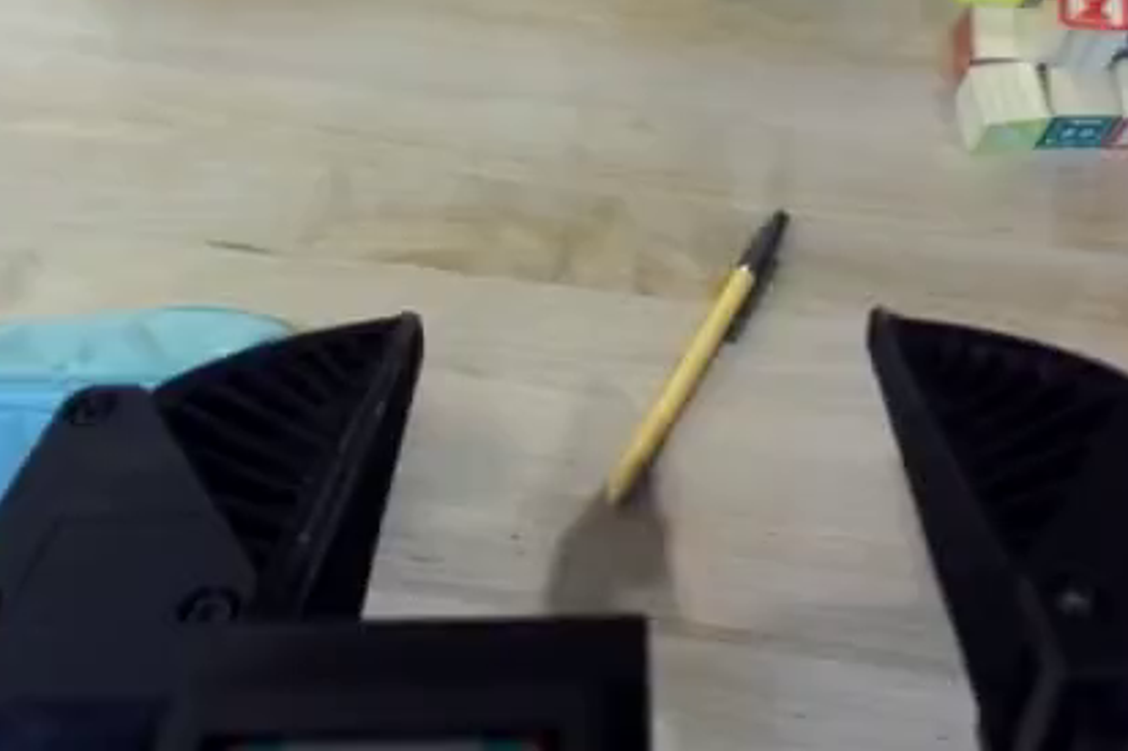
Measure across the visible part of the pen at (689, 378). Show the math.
Physical size ≈ 14.4 cm
Endpoints: (615, 503), (786, 217)
Size in pixels = √((786 - 615)² + (503 - 217)²) = 333 px
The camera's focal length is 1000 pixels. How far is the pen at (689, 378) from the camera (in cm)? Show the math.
Depth = focal length × physical size / size in pixels = 1000 × 14.4 / 333 = 43.2 cm
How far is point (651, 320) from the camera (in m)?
0.437
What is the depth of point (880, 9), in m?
0.495
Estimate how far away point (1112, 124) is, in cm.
43.9
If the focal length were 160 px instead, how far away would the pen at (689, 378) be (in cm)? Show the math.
Depth = focal length × physical size / size in pixels = 160 × 14.4 / 333 = 6.9 cm
